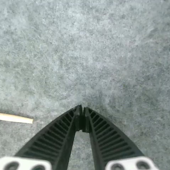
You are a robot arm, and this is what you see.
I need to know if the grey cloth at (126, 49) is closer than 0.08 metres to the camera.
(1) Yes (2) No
2

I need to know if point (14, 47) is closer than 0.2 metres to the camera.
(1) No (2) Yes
2

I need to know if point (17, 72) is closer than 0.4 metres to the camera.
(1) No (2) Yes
2

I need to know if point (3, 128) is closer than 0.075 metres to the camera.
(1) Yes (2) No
2

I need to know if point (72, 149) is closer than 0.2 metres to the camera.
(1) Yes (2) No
1

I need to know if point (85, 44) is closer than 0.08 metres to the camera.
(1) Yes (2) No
2

